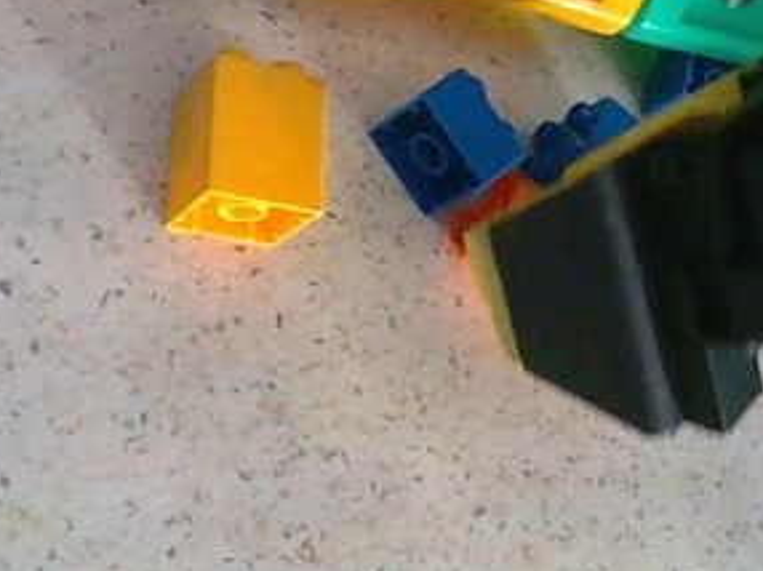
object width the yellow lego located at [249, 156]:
4.1 centimetres
